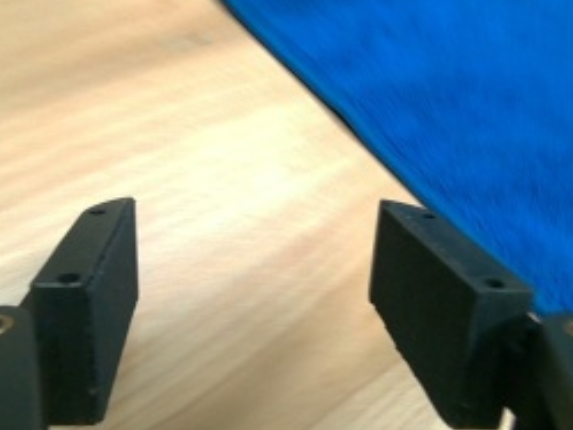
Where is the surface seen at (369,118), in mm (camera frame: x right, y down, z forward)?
(28, -34, 180)

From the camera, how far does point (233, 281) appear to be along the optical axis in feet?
0.437

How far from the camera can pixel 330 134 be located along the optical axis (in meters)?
0.175

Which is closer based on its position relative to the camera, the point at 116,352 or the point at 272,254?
the point at 116,352

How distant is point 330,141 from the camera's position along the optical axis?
0.173 metres

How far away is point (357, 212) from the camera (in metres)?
0.162

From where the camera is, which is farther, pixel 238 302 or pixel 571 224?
pixel 571 224

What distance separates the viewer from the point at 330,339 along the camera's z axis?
136 millimetres

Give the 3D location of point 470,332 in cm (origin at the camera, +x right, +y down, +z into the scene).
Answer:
(2.5, 1.7, 7.5)

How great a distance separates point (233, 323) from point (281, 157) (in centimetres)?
5.9

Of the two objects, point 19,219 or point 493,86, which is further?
point 493,86

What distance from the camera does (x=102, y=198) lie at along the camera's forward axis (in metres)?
0.132

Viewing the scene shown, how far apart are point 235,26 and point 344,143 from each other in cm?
6.2

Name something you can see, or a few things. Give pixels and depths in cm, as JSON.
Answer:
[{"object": "cloth", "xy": [525, 81], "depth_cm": 22.7}]

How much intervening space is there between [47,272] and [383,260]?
0.061 metres

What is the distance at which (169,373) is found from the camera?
11.5 cm

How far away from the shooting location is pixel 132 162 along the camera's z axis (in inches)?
5.56

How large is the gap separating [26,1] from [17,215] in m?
0.085
